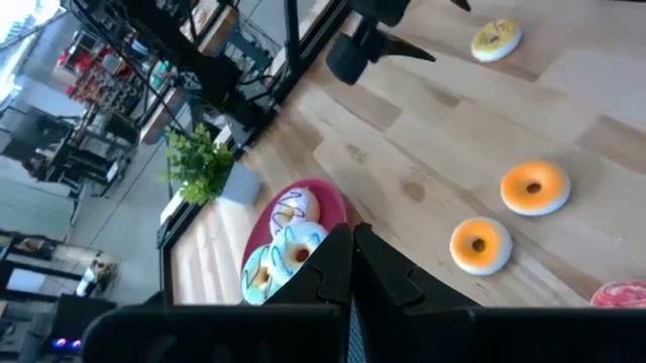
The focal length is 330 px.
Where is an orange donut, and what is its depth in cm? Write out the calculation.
Position in the image: (537, 185)
Endpoints: (535, 160), (535, 215)
Apparent size = 215 - 160 = 55 px
Real size ≈ 4.7 cm
Depth = focal length · real size / apparent size = 330 · 4.7 / 55 = 28.2 cm
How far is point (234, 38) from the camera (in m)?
1.733
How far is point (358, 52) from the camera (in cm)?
33.2
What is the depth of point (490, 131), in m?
0.331
